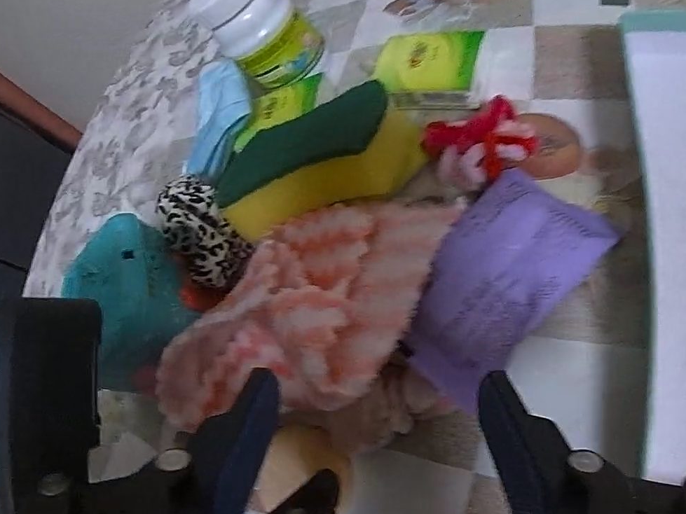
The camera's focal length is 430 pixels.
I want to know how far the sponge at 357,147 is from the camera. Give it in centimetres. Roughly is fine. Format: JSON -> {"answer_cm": 18}
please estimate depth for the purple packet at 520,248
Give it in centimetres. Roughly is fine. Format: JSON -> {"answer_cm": 16}
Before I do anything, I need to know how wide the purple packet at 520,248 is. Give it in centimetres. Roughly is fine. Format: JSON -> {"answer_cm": 5}
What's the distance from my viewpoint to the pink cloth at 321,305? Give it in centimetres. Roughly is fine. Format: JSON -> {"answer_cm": 15}
